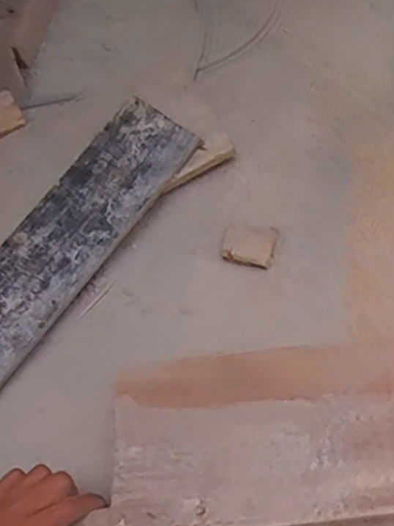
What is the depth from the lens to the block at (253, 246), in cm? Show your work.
Opposite edges: (223, 239), (275, 249)
Actual size across the view ≈ 5.6 cm
Size in the image = sqrt((275 - 223)^2 + (249 - 239)^2) = 53 px
Focal length ≈ 580 px
Distance from the camera = focal length * actual size / size in the image = 580 * 5.6 / 53 = 61.3 cm
